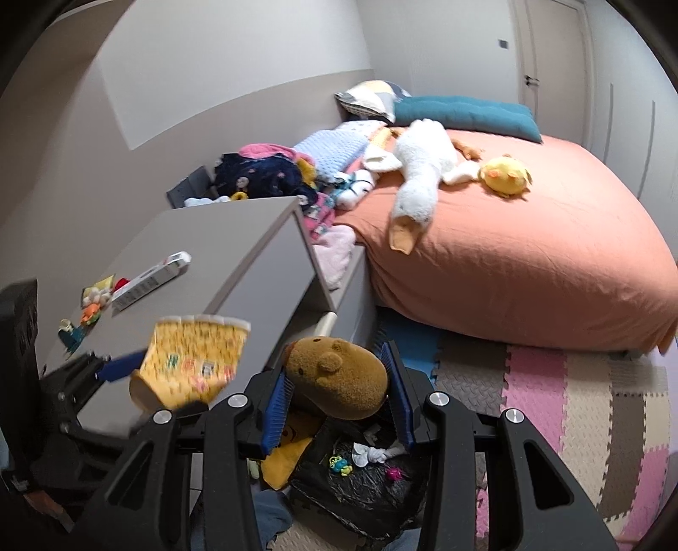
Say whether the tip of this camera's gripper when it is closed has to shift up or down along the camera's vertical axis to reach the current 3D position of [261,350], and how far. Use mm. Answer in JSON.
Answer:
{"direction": "down", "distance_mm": 68}

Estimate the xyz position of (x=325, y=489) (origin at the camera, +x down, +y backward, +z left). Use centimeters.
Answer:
(59.1, -58.9, 4.2)

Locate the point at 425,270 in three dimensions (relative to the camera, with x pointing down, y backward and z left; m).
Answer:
(-0.050, -0.775, -0.263)

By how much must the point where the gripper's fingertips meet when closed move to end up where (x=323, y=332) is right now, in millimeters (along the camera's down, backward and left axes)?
(73, -480, 41)

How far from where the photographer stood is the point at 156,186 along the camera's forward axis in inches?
22.72

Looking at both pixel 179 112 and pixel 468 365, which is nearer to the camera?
pixel 179 112

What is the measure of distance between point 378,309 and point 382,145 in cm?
88.4

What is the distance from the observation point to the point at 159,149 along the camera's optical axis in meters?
0.547

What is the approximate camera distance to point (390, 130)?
144.6cm

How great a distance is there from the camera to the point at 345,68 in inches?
58.63

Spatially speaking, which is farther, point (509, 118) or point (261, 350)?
point (509, 118)

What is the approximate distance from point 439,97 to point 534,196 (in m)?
1.212

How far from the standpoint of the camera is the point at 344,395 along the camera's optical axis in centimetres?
8.6

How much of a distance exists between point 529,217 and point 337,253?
2.201ft

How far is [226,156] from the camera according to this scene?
0.685 meters

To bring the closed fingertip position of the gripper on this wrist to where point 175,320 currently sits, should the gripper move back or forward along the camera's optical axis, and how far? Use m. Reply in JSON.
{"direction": "forward", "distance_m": 0.053}

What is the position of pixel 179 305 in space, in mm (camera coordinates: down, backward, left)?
(25, -301, 214)

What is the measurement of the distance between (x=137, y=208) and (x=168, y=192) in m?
0.115

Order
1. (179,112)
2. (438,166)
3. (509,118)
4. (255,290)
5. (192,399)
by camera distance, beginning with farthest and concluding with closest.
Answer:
(509,118) → (438,166) → (179,112) → (255,290) → (192,399)

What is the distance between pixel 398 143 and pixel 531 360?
104.3 cm

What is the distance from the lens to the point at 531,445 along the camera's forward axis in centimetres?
4.9

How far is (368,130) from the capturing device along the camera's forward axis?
1.300m

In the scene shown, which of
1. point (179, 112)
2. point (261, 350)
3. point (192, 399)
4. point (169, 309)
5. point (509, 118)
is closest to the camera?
point (192, 399)

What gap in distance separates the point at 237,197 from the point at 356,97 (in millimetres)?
1376

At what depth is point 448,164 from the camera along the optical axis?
870mm

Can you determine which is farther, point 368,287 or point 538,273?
point 368,287

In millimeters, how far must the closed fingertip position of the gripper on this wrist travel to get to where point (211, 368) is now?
93
